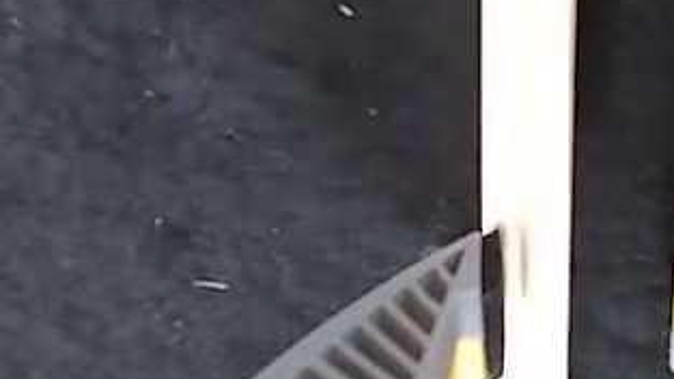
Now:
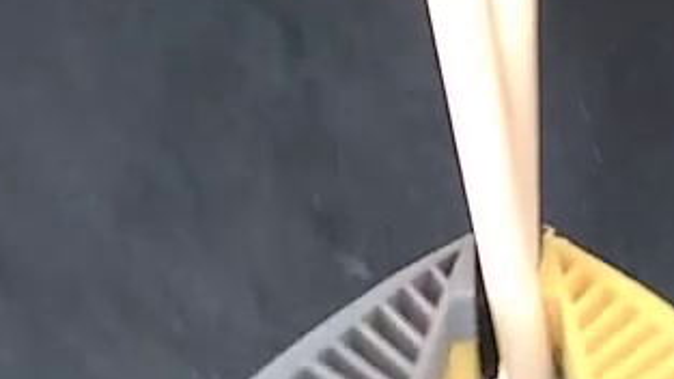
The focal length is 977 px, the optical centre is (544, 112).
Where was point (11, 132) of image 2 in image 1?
out of view
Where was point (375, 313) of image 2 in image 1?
on the gripper
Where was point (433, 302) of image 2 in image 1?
on the gripper
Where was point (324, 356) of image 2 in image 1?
on the gripper
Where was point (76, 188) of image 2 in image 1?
out of view
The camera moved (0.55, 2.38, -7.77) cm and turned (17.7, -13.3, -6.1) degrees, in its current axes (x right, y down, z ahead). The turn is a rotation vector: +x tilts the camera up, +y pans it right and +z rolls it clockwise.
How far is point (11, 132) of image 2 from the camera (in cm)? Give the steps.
Match in image 1: out of view, so can't triangulate
Estimated depth ≈ 22.6 cm
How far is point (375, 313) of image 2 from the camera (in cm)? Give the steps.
Match in image 1: it moves with the camera, so can't triangulate
Estimated depth ≈ 11.1 cm
